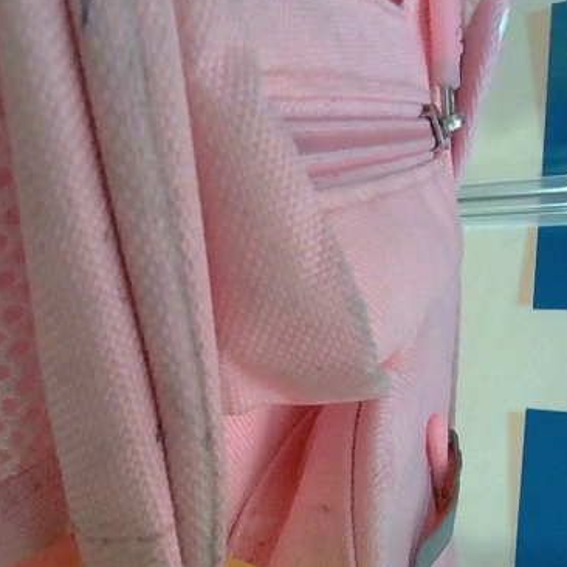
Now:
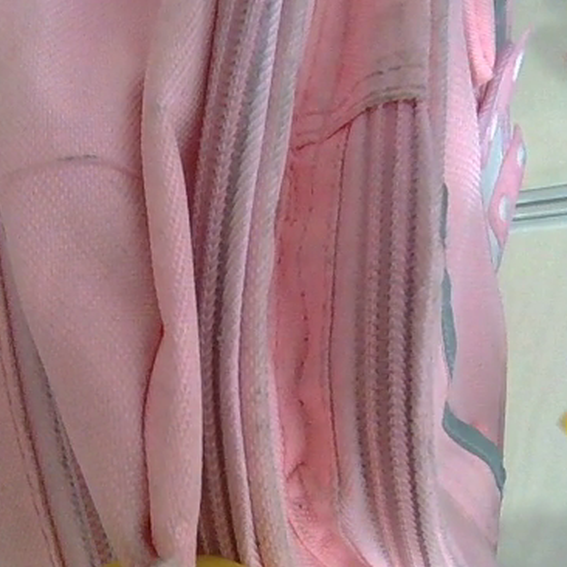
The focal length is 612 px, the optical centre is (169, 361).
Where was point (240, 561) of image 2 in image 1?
moved
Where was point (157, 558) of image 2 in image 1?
moved
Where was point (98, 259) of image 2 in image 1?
out of view
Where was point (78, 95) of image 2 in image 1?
out of view
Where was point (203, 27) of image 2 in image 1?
out of view
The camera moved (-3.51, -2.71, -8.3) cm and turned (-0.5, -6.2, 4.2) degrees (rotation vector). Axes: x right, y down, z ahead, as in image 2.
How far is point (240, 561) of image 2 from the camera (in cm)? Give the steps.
Match in image 1: it moved, so can't triangulate
Depth by eye ~ 8.7 cm
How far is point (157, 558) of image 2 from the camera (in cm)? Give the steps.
Match in image 1: it moved, so can't triangulate
Depth by eye ~ 7.5 cm
